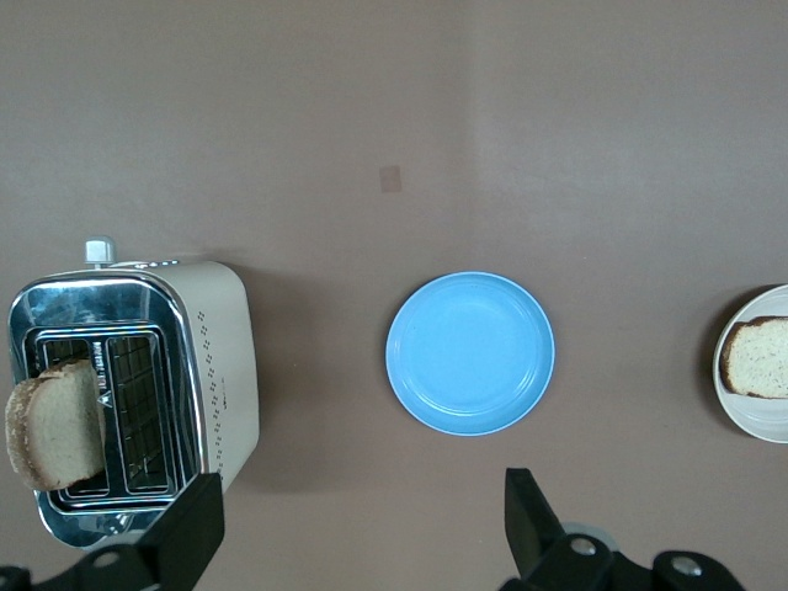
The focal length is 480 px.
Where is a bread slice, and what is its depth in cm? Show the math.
Pixel: (53, 413)
Opposite edges: (45, 371), (64, 487)
Span in the image = sqrt((64 - 45)^2 + (487 - 371)^2) = 118 px
True span: about 9.6 cm
Depth = focal length * true span / span in the image = 480 * 9.6 / 118 = 39.1 cm
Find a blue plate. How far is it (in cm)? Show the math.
Pixel: (472, 345)
Opposite edges: (385, 353), (554, 353)
Span in the image = 554 - 385 = 169 px
True span: about 19.9 cm
Depth = focal length * true span / span in the image = 480 * 19.9 / 169 = 56.5 cm
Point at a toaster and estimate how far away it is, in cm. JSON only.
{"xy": [163, 326], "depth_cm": 39.3}
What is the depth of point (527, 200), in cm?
55.8
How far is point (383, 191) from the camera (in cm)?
55.6
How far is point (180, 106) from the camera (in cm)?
54.1
